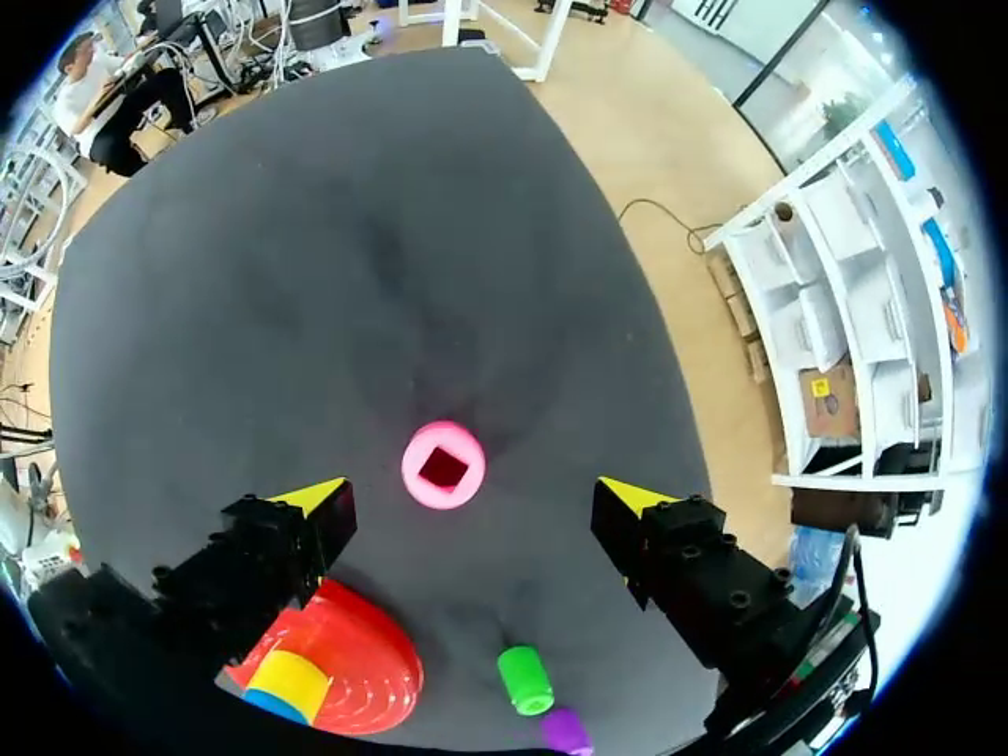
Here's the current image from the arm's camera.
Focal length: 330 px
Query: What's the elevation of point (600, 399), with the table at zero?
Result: 0 millimeters.
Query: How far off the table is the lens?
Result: 189 millimeters.
